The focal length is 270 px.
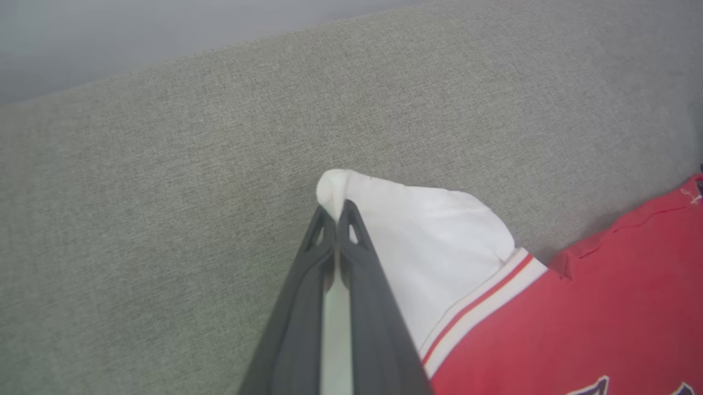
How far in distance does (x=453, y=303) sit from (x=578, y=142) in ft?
0.574

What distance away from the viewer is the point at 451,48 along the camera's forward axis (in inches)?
8.98

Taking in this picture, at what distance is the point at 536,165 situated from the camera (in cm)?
20.5

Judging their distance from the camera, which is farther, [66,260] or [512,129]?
[512,129]

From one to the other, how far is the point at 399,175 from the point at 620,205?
0.191 metres

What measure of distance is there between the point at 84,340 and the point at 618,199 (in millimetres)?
379

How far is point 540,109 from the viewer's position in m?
0.221

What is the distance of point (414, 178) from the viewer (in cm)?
18.5

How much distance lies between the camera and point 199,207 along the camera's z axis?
0.530 feet

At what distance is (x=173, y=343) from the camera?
142 mm

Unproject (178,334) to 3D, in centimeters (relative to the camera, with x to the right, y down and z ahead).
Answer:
(-9.3, 7.9, 14.3)

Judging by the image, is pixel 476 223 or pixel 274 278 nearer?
pixel 274 278

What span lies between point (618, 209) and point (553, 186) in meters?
0.065

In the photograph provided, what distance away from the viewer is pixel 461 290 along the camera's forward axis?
6.71 inches

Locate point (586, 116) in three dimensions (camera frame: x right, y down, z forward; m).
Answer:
(0.208, -0.064, 0.228)

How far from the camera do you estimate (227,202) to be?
0.164 m

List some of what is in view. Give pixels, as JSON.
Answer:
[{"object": "pale band", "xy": [110, 44]}]

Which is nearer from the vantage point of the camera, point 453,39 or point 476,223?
point 476,223
